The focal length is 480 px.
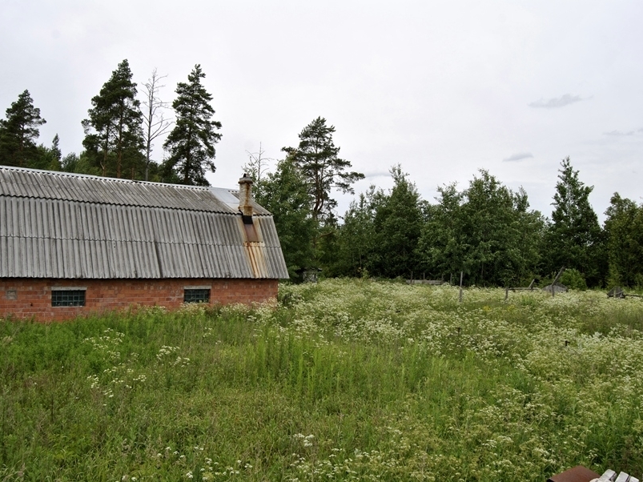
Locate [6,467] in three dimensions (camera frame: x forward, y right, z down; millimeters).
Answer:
(4865, -3266, 2351)

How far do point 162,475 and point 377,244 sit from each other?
38804mm

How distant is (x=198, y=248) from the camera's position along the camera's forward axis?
691 inches

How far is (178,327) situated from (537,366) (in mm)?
8322

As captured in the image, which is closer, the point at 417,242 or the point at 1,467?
the point at 1,467

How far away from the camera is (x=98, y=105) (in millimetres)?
34815

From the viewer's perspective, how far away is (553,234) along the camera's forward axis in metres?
43.7

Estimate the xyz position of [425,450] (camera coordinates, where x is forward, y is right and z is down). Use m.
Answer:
(5.59, 1.21, 2.44)

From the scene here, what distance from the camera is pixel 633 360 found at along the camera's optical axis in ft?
30.9

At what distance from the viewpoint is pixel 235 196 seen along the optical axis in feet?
71.1

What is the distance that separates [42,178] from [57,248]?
3.64 metres

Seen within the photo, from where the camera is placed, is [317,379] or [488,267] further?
[488,267]

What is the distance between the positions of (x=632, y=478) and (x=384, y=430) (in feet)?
8.86

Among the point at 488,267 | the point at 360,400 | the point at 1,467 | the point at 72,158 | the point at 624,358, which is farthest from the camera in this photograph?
the point at 72,158

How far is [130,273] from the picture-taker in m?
15.6

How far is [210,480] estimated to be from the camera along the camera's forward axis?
472 cm

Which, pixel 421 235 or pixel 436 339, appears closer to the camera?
pixel 436 339

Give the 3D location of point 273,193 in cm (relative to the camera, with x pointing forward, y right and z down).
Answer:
(3256, -330, -326)

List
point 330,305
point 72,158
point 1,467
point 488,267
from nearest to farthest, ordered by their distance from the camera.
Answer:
point 1,467 < point 330,305 < point 488,267 < point 72,158

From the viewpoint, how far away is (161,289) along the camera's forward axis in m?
16.3

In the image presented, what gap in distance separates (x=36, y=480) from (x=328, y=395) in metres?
4.17

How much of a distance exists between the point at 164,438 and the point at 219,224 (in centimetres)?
1355

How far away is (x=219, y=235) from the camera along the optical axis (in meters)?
18.4
